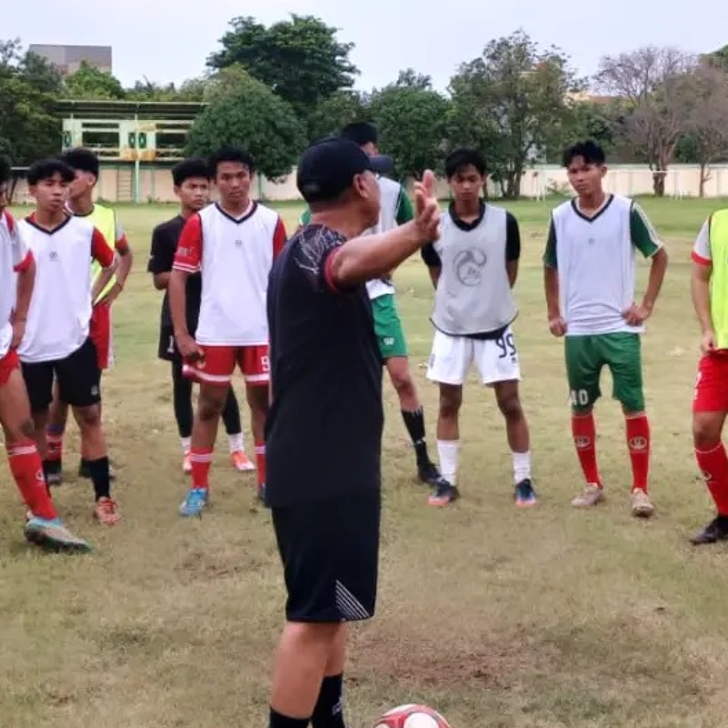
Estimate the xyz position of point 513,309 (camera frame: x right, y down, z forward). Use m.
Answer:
(1.01, -0.37, 8.38)

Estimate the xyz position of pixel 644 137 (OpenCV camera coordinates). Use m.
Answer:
(14.66, -11.84, 63.77)

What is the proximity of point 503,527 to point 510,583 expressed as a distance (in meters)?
1.13

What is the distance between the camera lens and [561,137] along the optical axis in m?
57.6

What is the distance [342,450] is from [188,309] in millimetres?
4409

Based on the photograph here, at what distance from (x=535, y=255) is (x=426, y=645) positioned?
23.2 meters

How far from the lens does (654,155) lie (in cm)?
6402

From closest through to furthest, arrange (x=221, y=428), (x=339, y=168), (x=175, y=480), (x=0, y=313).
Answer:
1. (x=339, y=168)
2. (x=0, y=313)
3. (x=175, y=480)
4. (x=221, y=428)

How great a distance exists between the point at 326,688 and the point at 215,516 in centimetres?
359

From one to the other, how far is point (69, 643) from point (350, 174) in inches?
115

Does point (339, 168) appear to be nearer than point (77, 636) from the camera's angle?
Yes

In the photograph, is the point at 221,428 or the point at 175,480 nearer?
the point at 175,480

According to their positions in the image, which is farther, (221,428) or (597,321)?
(221,428)

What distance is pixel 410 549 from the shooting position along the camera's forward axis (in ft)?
23.8

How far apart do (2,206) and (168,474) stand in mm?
2921

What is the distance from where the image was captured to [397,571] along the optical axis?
22.4 ft

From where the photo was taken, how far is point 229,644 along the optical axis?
229 inches

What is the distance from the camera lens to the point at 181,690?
5.30 metres

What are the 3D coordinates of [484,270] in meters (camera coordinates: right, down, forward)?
(0.81, -0.63, 8.28)

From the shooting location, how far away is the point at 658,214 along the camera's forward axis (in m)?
44.6

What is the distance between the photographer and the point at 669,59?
63.1 metres

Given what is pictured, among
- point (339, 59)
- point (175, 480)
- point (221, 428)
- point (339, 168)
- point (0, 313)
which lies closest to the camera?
point (339, 168)

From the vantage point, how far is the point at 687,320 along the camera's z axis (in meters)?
17.7
